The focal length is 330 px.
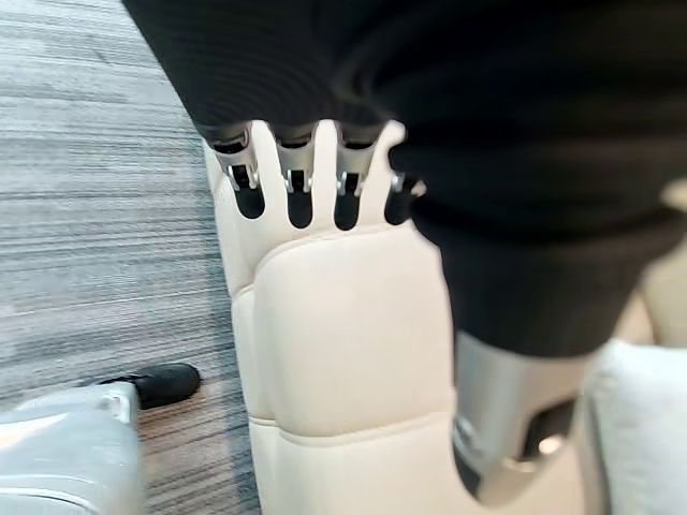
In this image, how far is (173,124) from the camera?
2.278 feet

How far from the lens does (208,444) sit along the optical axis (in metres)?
0.59

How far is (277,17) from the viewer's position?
0.05 metres

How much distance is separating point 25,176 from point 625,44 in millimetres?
813

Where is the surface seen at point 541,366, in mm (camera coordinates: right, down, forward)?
(36, 17, 64)

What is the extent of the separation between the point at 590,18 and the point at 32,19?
100.2cm

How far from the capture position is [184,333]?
61.5 cm

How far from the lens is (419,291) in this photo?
0.34m

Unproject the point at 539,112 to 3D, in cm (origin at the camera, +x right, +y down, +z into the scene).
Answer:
(2.5, -2.2, 4.5)

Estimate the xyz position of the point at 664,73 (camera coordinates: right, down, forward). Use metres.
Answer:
(0.039, -0.025, 0.041)

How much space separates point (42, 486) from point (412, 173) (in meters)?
0.27

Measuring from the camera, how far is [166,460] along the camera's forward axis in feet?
1.85

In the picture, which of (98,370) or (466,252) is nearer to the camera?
(466,252)

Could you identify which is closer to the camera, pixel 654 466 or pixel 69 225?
pixel 654 466

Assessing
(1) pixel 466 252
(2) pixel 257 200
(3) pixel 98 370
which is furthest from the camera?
(3) pixel 98 370

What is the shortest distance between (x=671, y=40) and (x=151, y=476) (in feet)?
2.35

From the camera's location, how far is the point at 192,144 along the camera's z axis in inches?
27.58

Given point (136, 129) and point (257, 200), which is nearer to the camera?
point (257, 200)

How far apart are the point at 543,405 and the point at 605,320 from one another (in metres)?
0.02

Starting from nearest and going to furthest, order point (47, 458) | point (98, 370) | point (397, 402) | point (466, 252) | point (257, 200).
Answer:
point (466, 252) < point (257, 200) < point (47, 458) < point (397, 402) < point (98, 370)

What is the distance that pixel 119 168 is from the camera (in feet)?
2.08

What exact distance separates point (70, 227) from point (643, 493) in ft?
2.89

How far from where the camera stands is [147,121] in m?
0.68
